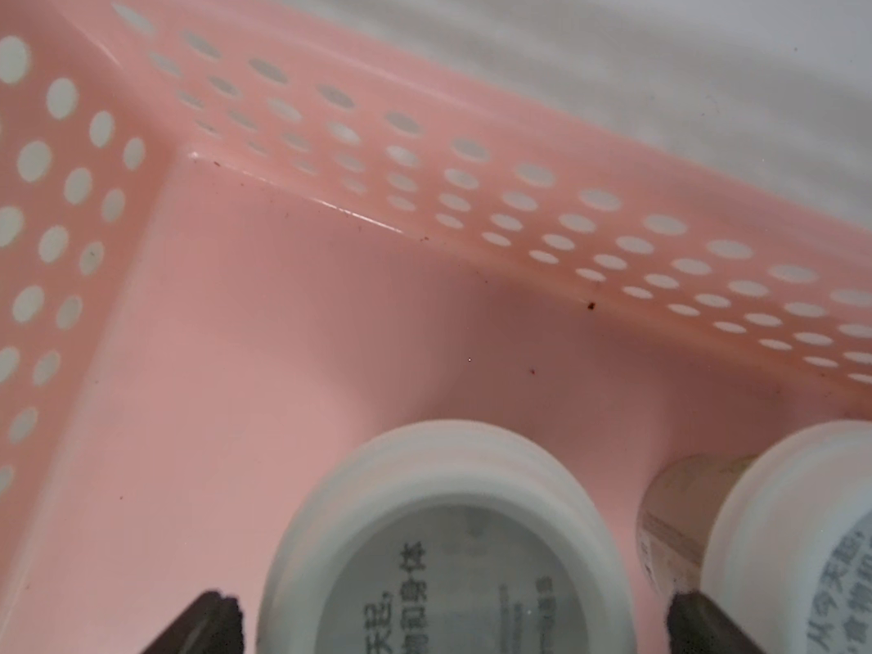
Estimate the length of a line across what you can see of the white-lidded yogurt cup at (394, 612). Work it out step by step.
Physical size: about 6.2 cm
Edges: (261, 612), (631, 612)
Size in pixels = 631 - 261 = 370 px
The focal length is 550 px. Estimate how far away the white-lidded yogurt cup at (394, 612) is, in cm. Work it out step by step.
Depth = focal length * physical size / size in pixels = 550 * 6.2 / 370 = 9.2 cm
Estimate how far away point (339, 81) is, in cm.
11.2
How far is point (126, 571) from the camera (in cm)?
16.3
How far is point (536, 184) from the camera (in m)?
0.123
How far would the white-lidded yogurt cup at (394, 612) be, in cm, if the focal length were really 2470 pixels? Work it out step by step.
Depth = focal length * physical size / size in pixels = 2470 * 6.2 / 370 = 41.4 cm
